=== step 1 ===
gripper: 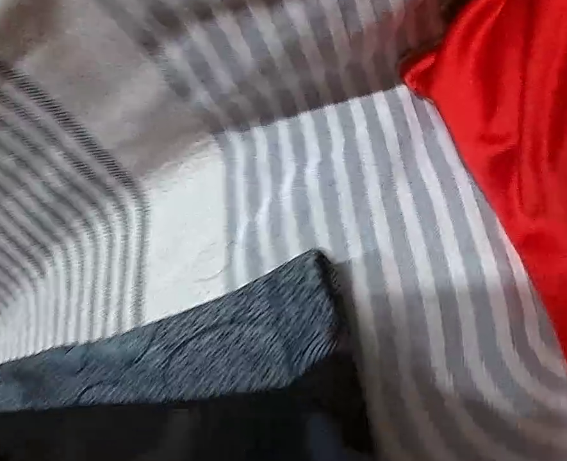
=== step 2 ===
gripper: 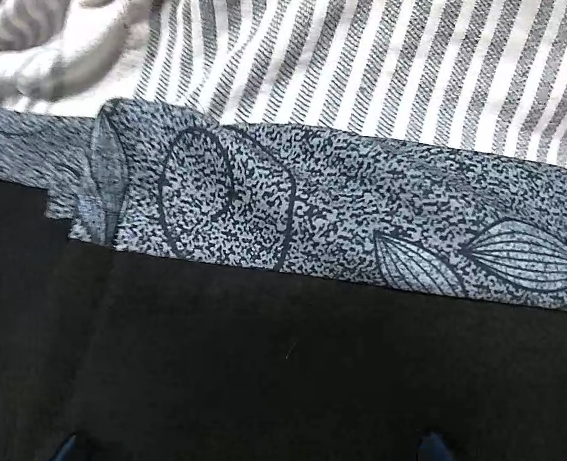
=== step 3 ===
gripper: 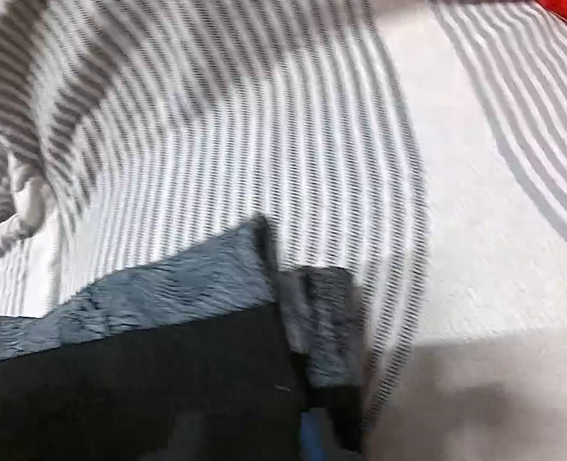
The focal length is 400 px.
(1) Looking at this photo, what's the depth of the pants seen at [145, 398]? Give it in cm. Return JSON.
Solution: {"estimate_cm": 15.8}
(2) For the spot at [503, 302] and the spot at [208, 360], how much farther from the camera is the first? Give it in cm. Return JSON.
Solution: {"estimate_cm": 2.8}
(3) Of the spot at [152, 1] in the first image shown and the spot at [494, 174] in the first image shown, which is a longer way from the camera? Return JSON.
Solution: {"estimate": "spot at [494, 174] in the first image shown"}
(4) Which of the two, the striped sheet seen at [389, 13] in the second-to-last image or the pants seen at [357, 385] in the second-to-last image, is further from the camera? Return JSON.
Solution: {"estimate": "striped sheet"}
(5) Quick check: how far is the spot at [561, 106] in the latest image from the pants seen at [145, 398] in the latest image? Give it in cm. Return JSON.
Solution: {"estimate_cm": 29.8}
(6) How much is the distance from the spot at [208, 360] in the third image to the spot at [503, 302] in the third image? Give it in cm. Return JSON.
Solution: {"estimate_cm": 15.0}
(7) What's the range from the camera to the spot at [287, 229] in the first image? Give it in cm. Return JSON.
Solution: {"estimate_cm": 19.2}
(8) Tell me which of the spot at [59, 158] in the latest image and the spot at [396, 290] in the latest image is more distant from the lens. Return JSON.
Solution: {"estimate": "spot at [59, 158] in the latest image"}
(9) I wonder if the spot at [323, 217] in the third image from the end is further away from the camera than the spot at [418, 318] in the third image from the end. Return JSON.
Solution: {"estimate": true}
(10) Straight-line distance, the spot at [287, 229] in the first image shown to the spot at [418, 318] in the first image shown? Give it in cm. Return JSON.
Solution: {"estimate_cm": 7.5}
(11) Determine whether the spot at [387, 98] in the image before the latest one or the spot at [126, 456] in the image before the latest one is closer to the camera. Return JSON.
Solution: {"estimate": "spot at [126, 456] in the image before the latest one"}
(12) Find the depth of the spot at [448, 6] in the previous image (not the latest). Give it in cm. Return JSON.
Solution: {"estimate_cm": 15.2}
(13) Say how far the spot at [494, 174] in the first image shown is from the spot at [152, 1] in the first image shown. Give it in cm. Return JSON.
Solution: {"estimate_cm": 15.8}
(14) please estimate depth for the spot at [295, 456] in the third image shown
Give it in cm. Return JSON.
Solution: {"estimate_cm": 12.6}
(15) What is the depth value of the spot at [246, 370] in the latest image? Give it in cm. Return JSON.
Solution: {"estimate_cm": 14.6}
